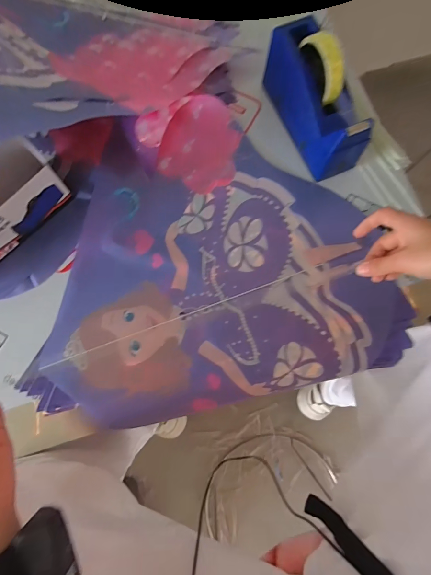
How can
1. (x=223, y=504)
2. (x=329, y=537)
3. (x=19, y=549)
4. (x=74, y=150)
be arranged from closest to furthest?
(x=19, y=549)
(x=329, y=537)
(x=74, y=150)
(x=223, y=504)

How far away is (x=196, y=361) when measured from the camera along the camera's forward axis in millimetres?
423

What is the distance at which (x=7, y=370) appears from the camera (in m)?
0.430

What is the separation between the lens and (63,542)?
0.256 m

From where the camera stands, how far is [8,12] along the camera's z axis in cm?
46.7

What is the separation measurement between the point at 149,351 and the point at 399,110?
109.8 centimetres

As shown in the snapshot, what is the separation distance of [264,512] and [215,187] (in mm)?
798

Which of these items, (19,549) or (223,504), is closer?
(19,549)

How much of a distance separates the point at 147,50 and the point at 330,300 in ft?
1.611

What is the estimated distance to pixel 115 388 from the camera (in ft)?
1.392

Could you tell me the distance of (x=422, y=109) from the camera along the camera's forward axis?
93.6 centimetres

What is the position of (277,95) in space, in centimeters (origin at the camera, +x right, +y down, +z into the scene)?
(10.0, -30.5, 49.1)

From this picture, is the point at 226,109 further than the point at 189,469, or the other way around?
the point at 189,469

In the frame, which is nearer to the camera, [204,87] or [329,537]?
[329,537]

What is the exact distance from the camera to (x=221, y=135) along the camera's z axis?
0.504 meters

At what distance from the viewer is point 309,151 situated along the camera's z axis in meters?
0.468

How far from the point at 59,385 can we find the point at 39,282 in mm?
154

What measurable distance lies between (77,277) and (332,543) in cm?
48.5

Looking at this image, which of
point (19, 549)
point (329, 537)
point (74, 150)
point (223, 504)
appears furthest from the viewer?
point (223, 504)

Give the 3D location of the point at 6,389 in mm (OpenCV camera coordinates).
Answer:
(-286, 140, 423)

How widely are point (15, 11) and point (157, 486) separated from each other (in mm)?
1024

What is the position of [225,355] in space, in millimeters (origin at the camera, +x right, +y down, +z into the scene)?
(14, 94, 429)

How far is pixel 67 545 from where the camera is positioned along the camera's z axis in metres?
0.259
